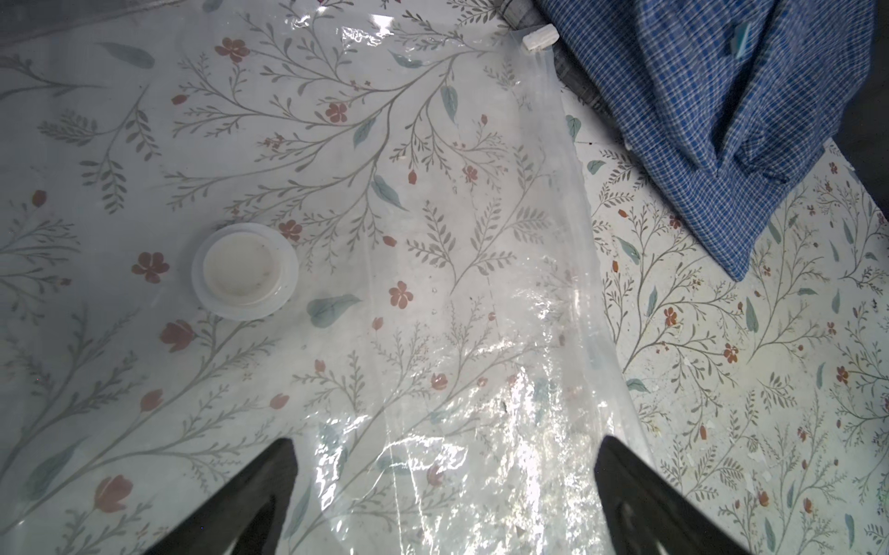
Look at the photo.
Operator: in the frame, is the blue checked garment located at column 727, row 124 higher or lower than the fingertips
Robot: higher
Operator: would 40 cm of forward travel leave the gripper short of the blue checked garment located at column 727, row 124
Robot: nope
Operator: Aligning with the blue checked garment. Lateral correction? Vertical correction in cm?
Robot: 24.9 cm right, 7.7 cm up
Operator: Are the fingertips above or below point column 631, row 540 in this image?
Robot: above
